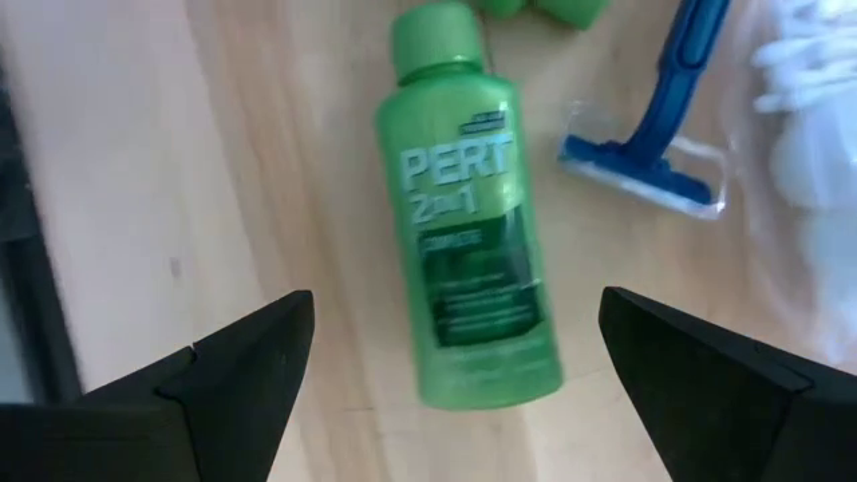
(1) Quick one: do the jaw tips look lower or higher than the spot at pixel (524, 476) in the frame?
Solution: In the frame, the jaw tips appear higher than the spot at pixel (524, 476).
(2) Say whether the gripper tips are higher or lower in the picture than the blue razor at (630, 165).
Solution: The gripper tips are lower in the picture.
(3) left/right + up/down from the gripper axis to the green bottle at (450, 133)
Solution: Aligning the claw with the green bottle at (450, 133) in the end effector's frame takes 0.5 centimeters to the left and 4.4 centimeters up.
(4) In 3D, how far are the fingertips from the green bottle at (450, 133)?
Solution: 4.5 centimeters.
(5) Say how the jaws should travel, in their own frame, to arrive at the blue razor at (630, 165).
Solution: About 4.2 centimeters to the right, 3.5 centimeters up and 1.6 centimeters forward.
